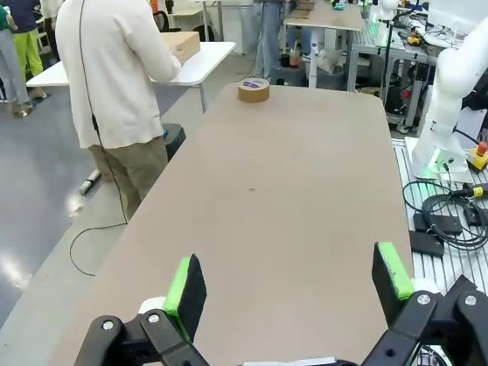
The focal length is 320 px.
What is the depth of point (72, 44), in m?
0.91
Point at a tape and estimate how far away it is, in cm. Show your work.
Pixel: (253, 89)
Edge pixels: (238, 90), (268, 90)
Size in pixels = 268 − 238 = 30 px
Real size ≈ 10.4 cm
Depth = focal length × real size / size in pixels = 320 × 10.4 / 30 = 110.9 cm
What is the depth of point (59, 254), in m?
1.60
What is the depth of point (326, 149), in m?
0.85
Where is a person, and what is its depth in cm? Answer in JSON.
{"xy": [121, 71], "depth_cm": 98.7}
